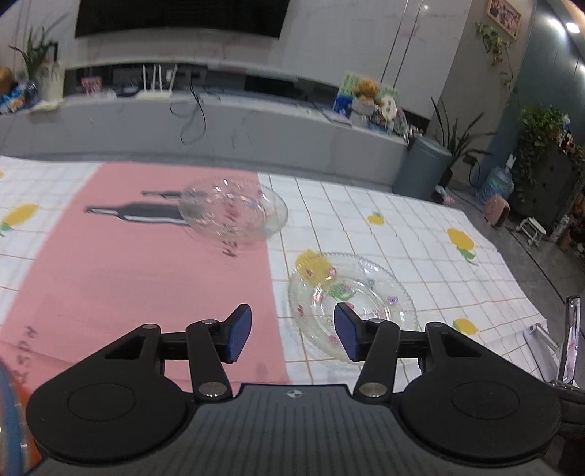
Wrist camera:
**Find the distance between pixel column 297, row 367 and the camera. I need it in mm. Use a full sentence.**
In camera coordinates, pixel column 297, row 367 has a depth of 215 millimetres.

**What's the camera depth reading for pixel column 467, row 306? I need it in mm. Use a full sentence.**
The estimated depth of pixel column 467, row 306 from the camera is 327 millimetres.

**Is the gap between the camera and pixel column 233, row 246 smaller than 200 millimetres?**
no

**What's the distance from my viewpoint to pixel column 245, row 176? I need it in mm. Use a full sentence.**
The photo places pixel column 245, row 176 at a depth of 441 millimetres.

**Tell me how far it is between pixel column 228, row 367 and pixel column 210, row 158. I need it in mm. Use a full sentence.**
Going straight from pixel column 228, row 367 to pixel column 210, row 158 covers 1308 millimetres.

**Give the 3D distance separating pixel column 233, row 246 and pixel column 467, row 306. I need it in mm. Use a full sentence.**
The actual distance between pixel column 233, row 246 and pixel column 467, row 306 is close to 332 millimetres.

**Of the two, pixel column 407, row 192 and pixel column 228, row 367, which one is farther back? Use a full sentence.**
From the camera's viewpoint, the farther of pixel column 407, row 192 and pixel column 228, row 367 is pixel column 407, row 192.

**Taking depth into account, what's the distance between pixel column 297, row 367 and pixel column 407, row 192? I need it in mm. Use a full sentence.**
Pixel column 297, row 367 and pixel column 407, row 192 sit about 1494 millimetres from each other.

